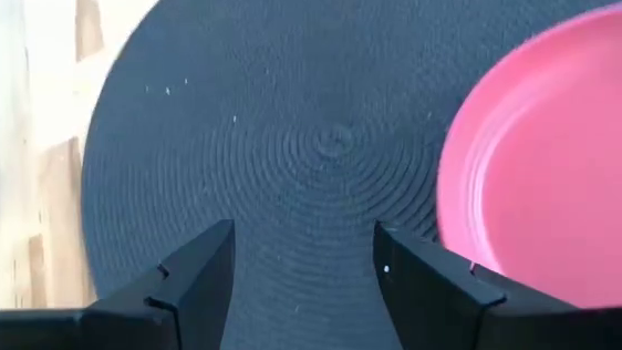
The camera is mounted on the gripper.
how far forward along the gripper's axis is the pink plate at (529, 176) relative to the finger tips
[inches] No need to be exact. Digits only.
3
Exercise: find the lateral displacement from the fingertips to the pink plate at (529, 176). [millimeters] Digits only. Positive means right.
114
